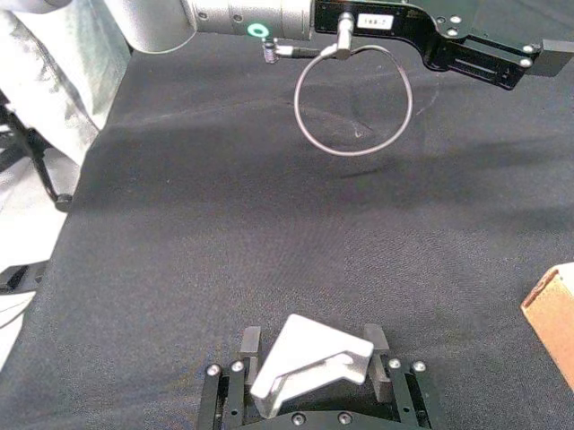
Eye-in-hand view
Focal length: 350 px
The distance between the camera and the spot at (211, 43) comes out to 0.448 meters.
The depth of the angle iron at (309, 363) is 0.151 meters.
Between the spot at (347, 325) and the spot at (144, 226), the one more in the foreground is the spot at (347, 325).
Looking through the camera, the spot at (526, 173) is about 0.261 meters away.
